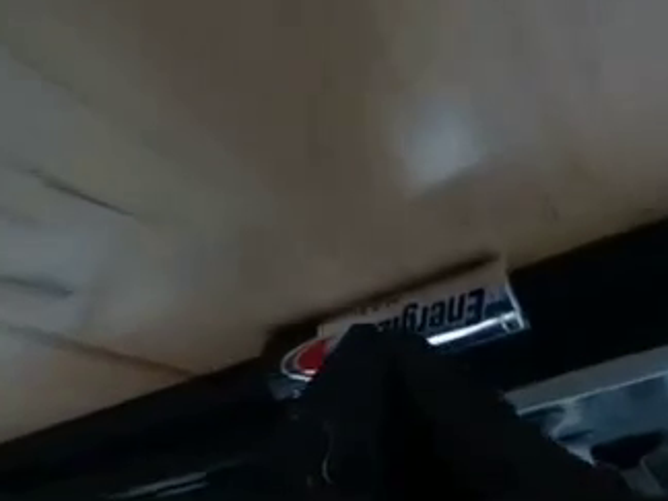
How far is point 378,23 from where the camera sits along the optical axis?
0.196ft

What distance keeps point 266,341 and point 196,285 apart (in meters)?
0.032

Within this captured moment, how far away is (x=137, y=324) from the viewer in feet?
0.349

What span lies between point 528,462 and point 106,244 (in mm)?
53

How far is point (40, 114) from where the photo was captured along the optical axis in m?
0.061

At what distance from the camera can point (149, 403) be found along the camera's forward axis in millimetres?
145

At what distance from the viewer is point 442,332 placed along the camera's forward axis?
112 mm

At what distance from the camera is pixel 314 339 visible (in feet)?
0.397

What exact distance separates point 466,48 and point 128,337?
0.074 meters

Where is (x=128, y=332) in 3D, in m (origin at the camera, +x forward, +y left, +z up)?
(0.109, 0.034, -0.013)

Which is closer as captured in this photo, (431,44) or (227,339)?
(431,44)

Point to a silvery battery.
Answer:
[398,316]

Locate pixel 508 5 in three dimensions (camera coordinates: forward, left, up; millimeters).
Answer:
(61, -16, 22)

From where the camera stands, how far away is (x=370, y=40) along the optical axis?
0.061 meters

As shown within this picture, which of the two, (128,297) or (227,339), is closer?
(128,297)

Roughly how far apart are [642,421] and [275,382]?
70 millimetres

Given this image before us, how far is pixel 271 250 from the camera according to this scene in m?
0.092

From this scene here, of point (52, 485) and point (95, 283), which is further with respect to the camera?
point (52, 485)
